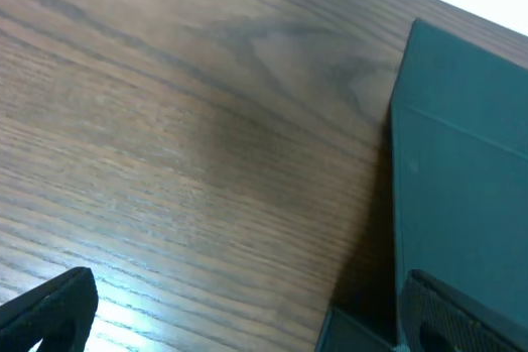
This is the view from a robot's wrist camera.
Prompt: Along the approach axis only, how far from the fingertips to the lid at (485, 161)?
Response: 175 millimetres

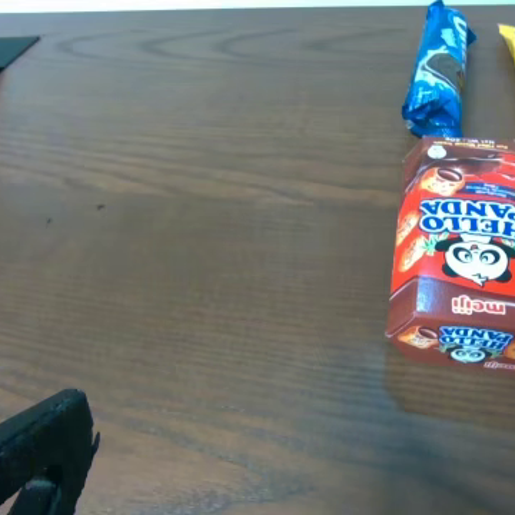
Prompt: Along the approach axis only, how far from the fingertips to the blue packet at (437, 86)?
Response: 289 millimetres

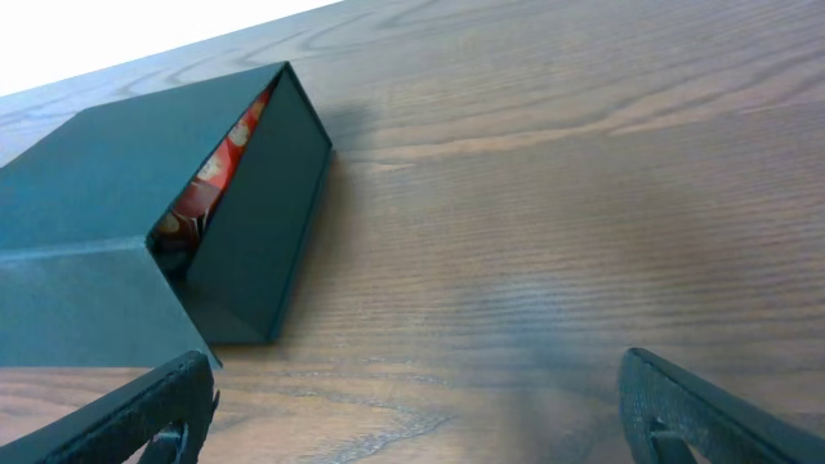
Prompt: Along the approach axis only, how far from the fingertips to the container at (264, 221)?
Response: 169 millimetres

